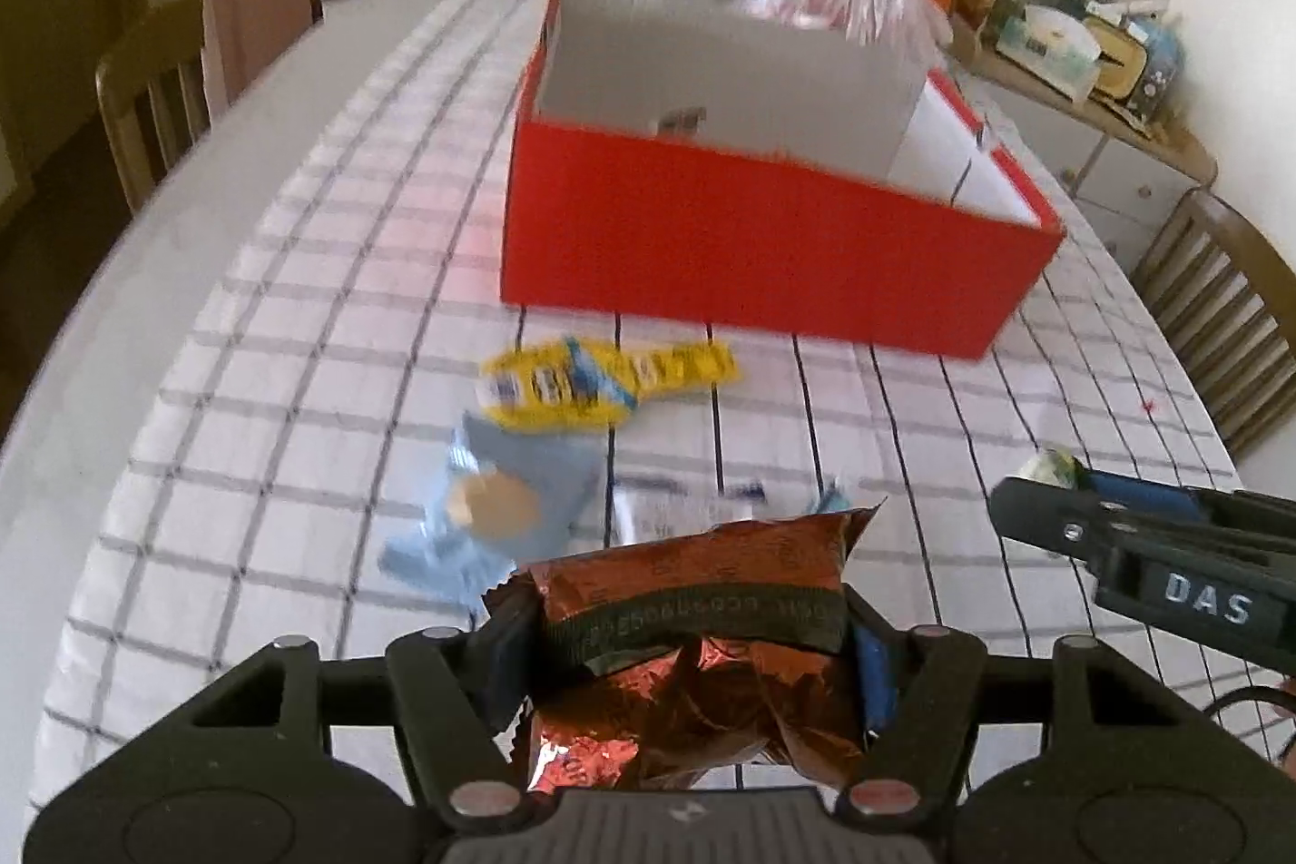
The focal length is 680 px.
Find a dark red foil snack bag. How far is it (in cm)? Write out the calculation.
Pixel: (701, 648)
Edges: (543, 654), (840, 648)
Apparent size = sqrt((840 - 543)^2 + (654 - 648)^2) = 297 px
Actual size: about 5.3 cm
Distance from the camera = focal length * actual size / apparent size = 680 * 5.3 / 297 = 12.1 cm
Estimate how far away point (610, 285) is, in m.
0.314
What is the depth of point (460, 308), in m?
0.314
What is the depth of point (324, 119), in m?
0.400
